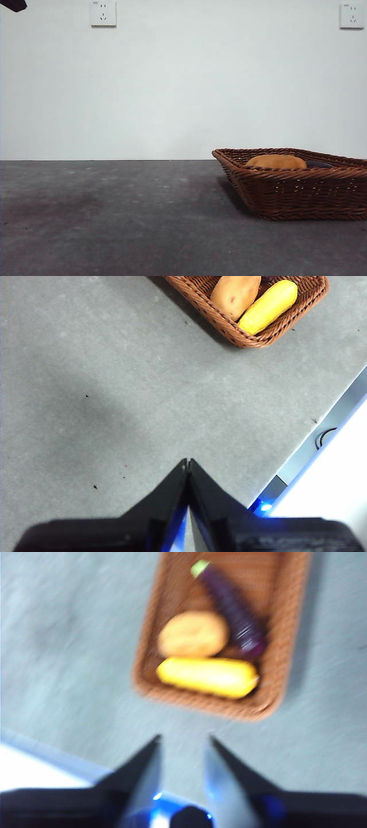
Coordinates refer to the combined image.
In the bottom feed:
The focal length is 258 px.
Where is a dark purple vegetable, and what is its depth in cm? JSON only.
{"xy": [234, 609], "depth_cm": 32.6}
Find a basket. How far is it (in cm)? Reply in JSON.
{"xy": [229, 707], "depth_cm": 29.6}
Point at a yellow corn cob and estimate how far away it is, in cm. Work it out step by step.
Location: (207, 676)
Opposite edges: (204, 693), (209, 658)
Apparent size = sqrt((209 - 204)**2 + (693 - 658)**2) = 35 px
Physical size ~ 4.6 cm
Distance = focal length * physical size / apparent size = 258 * 4.6 / 35 = 33.9 cm
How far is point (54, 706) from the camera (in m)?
0.47
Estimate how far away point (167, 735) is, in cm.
38.4
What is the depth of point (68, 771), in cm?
42.9
